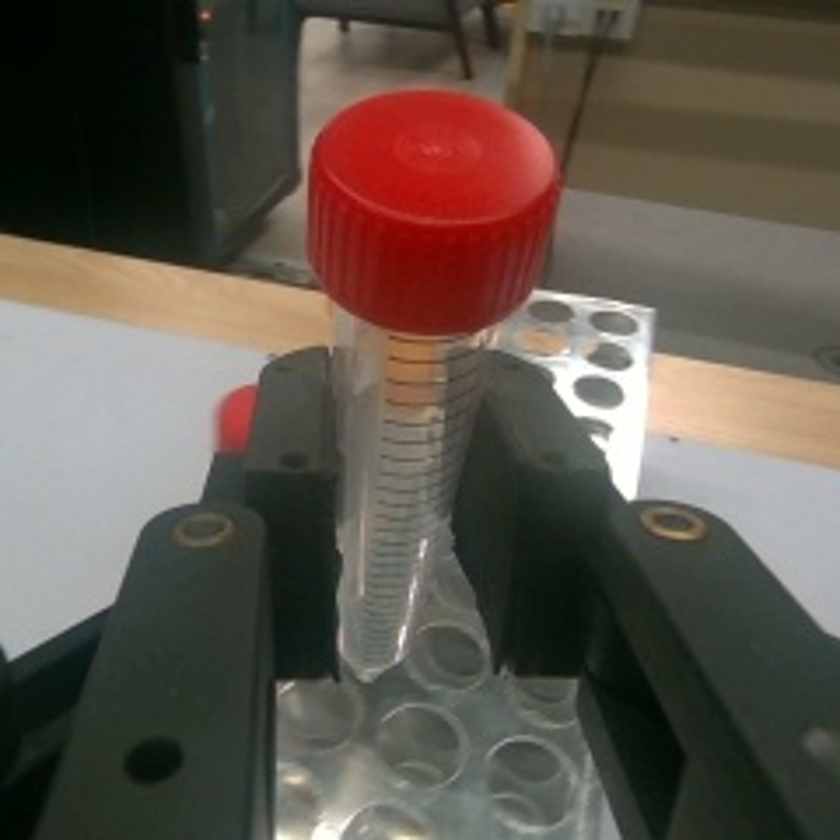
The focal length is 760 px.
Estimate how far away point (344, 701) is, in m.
0.171
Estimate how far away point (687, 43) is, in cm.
123.1
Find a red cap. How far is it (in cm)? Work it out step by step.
Location: (435, 183)
Edges: (434, 92), (434, 334)
Size in pixels = 334 - 92 = 242 px
Actual size ≈ 1.9 cm
Distance from the camera = focal length × actual size / size in pixels = 760 × 1.9 / 242 = 6.0 cm
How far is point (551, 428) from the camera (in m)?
0.081
